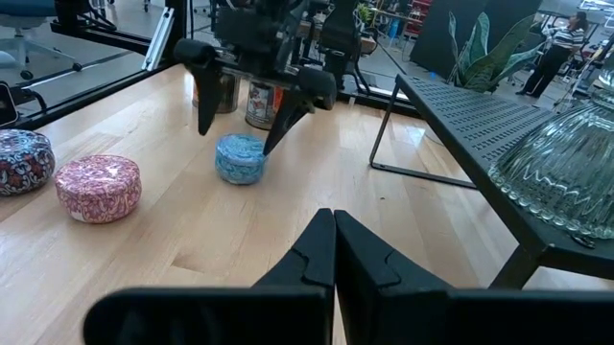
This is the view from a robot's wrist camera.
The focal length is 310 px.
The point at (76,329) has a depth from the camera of 19.0 cm.
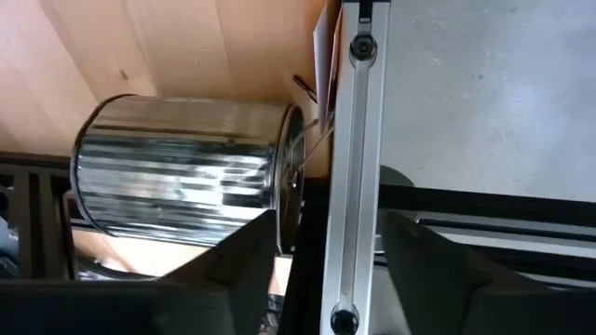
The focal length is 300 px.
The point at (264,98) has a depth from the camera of 16.9 cm.
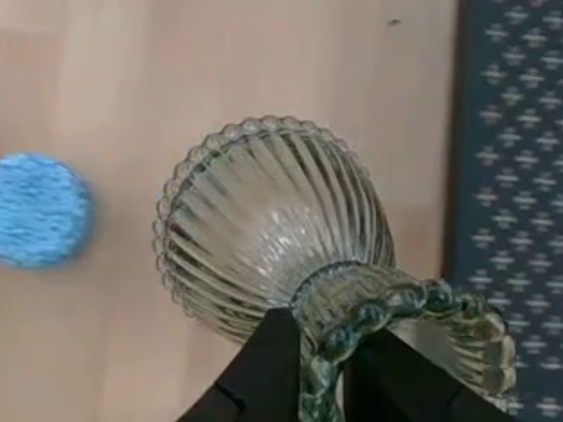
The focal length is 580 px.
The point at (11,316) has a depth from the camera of 33.3 cm.
